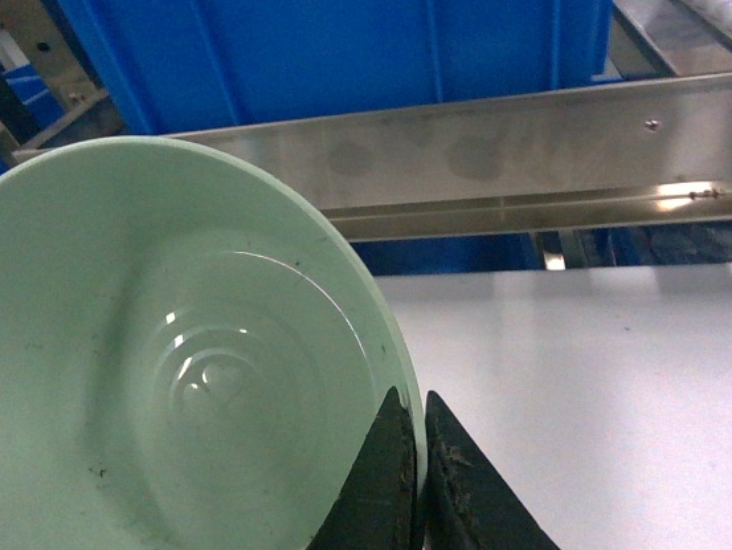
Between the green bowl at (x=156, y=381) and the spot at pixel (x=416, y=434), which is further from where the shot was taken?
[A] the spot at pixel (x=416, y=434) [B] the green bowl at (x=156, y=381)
[B] the green bowl at (x=156, y=381)
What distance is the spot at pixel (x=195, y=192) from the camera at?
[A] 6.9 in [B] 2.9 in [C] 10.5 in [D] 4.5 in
[D] 4.5 in
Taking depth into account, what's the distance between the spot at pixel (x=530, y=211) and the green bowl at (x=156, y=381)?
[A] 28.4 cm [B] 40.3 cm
[A] 28.4 cm
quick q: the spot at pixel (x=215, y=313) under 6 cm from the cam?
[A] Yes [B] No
[B] No
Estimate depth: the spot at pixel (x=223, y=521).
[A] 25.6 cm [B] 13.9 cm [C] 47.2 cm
[B] 13.9 cm
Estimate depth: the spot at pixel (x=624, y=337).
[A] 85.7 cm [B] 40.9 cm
[B] 40.9 cm
